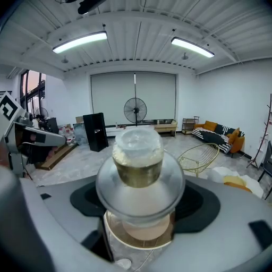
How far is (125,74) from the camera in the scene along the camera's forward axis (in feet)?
8.690

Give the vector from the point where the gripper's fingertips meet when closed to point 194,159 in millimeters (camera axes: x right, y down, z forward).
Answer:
(1329, 498, 1424)

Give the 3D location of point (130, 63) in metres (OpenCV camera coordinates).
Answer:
(-0.244, -2.612, 2.313)

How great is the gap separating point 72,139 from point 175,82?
4646 millimetres

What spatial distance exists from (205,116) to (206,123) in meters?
0.373

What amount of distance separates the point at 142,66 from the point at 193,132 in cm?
317.8

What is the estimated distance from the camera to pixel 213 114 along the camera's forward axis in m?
2.188

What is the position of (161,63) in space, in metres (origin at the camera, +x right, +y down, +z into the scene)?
(0.949, -2.811, 2.367)

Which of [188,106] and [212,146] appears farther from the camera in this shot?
[188,106]

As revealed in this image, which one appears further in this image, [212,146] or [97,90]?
[97,90]

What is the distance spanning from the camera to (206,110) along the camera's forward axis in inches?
98.56

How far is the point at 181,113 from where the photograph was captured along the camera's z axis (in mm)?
3089

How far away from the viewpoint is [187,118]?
314.4cm

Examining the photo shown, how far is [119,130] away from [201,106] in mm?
3638

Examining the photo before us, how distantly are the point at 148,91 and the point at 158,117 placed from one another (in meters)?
1.173

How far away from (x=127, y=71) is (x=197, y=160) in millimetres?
3667

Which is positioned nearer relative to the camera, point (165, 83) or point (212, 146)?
point (212, 146)

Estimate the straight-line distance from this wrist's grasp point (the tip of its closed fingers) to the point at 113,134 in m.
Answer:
3.227

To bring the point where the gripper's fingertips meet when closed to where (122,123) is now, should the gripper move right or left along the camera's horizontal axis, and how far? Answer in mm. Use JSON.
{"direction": "left", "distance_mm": 577}

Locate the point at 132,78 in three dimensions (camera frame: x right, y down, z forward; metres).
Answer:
(-0.161, -2.205, 2.722)

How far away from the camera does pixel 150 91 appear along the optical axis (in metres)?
2.923

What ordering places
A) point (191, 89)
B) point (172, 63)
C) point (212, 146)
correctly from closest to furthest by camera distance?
point (212, 146)
point (172, 63)
point (191, 89)

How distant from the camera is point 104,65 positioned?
2260 mm

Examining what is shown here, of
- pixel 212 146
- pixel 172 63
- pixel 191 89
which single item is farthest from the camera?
pixel 191 89

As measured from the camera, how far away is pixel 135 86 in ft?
9.290

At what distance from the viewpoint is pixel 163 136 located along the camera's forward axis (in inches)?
122.31

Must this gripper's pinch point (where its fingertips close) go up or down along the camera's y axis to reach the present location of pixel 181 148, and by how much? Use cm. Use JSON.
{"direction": "down", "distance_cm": 30.1}
